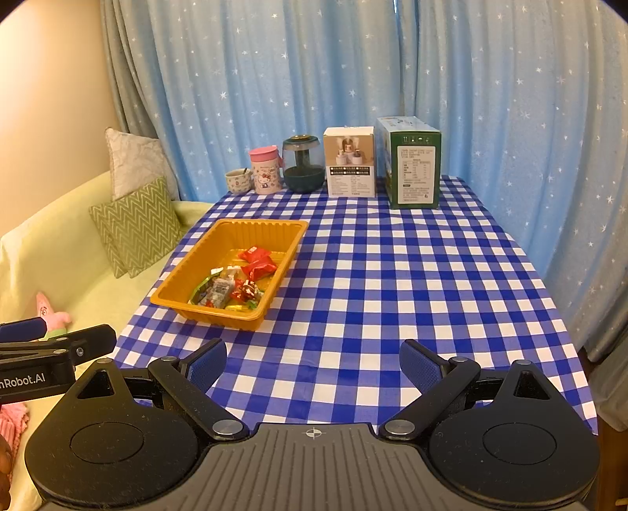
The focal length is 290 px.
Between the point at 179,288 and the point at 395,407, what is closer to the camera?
the point at 395,407

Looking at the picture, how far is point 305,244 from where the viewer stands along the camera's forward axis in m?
0.644

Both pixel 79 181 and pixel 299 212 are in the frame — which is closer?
pixel 299 212

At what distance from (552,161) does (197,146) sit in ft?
5.165

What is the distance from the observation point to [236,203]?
2.848 feet

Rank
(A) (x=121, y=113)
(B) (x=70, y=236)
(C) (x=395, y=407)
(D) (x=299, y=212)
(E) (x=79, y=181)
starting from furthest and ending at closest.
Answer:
(A) (x=121, y=113) > (E) (x=79, y=181) > (B) (x=70, y=236) > (D) (x=299, y=212) > (C) (x=395, y=407)

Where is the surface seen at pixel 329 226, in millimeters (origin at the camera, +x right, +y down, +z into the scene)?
(37, -108, 694)

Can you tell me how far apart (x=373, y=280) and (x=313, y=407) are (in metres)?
0.262

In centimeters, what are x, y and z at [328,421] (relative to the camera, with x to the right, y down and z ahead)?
(1.9, 18.4, 32.9)

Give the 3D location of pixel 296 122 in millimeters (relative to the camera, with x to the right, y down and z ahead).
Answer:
(-67, -576, 1031)

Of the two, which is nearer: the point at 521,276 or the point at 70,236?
the point at 521,276

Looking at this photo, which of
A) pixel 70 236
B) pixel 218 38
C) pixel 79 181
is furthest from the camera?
pixel 79 181

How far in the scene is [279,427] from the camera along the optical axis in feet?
0.188

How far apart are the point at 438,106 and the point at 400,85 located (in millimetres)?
144

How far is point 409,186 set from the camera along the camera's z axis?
687mm

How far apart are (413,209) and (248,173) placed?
53.2 cm

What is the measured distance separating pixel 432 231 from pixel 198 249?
0.511 metres

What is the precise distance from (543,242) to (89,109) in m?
2.357

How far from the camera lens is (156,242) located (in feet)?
4.233

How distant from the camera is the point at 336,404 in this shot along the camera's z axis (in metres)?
0.349

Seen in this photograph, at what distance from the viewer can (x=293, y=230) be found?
1.970 ft

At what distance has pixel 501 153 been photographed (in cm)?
80.9

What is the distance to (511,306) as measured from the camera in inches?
16.86
